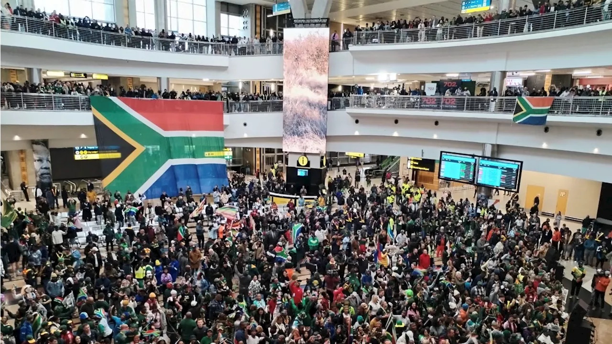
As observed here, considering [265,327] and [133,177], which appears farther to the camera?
[133,177]

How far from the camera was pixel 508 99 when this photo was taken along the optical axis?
682 inches

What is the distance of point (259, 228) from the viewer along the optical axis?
14656mm

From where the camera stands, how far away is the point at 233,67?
23.0 meters

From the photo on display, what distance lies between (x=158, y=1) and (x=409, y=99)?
15051 mm

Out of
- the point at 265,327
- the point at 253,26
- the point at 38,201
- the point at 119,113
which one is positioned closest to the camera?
the point at 265,327

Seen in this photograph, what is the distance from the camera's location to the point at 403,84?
2905 centimetres

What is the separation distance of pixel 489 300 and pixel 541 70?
11.3 m

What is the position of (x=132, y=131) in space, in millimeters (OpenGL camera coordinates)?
(-7877, 1847, -19516)

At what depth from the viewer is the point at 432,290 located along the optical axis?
9867 millimetres

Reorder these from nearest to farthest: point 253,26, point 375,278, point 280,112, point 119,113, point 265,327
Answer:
point 265,327
point 375,278
point 119,113
point 280,112
point 253,26

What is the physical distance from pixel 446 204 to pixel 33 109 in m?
17.2

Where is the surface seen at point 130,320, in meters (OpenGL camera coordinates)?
(-3.38, -2.85, -8.26)

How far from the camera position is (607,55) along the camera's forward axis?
14.7m

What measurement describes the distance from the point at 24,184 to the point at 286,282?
50.8ft

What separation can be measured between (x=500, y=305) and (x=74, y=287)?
30.9 ft

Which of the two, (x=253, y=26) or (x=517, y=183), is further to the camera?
(x=253, y=26)

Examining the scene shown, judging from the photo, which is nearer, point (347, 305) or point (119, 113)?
point (347, 305)

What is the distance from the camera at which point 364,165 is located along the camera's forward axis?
35344 millimetres

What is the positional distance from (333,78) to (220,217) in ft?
39.1

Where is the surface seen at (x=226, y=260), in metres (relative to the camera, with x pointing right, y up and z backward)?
(-1.98, -2.22, -10.73)

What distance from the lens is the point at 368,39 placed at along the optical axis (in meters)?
20.7

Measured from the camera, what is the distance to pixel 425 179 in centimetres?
2877
